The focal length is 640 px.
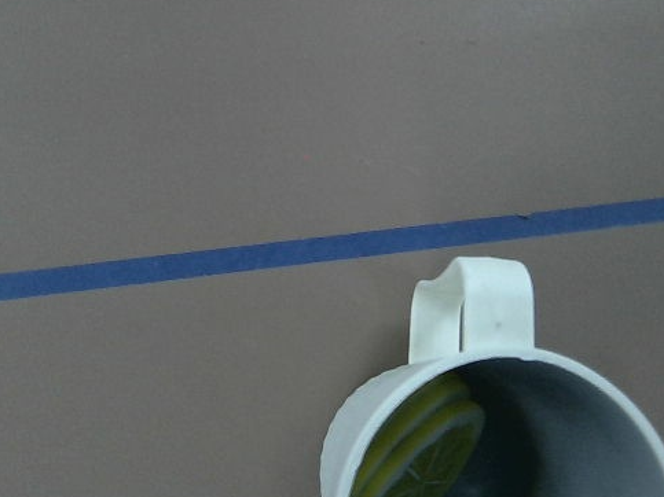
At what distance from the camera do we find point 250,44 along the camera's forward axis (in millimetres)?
262

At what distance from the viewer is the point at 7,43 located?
25.4 cm

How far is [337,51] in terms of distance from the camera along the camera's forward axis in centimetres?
26.4

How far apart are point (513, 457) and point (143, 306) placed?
14.6cm

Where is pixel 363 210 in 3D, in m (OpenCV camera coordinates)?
(0.013, -0.015, 0.254)

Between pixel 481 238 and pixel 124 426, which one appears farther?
pixel 481 238

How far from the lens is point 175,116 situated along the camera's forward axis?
255mm

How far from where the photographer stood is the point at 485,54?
269mm

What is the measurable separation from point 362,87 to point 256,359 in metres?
0.12

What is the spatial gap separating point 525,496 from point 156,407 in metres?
0.14

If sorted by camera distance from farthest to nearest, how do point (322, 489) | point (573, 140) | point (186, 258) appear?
point (573, 140) > point (186, 258) > point (322, 489)

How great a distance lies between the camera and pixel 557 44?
0.894 ft

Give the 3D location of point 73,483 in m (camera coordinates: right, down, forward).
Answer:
(-0.093, 0.085, 0.229)

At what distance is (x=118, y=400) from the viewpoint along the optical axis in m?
0.23

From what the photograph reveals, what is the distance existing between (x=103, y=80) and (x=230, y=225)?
78 millimetres

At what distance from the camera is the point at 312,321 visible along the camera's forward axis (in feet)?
0.81

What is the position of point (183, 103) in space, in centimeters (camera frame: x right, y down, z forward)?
(-6.0, -5.8, 25.6)

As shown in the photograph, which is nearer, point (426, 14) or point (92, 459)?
point (92, 459)

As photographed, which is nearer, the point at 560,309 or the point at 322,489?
the point at 322,489

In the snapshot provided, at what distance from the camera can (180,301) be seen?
24.3 centimetres

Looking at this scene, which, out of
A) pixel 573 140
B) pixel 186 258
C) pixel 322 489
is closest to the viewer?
pixel 322 489

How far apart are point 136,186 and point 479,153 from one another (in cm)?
13.8

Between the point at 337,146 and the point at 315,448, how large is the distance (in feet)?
0.39
